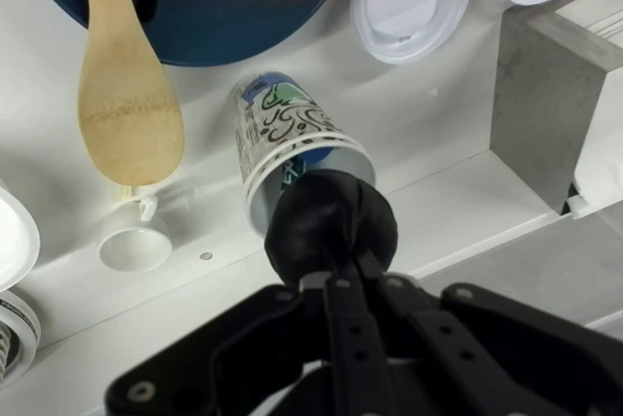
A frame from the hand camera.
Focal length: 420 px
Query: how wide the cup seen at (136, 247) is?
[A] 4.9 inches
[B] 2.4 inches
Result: [B]
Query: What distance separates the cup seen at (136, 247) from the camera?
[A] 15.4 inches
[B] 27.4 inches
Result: [A]
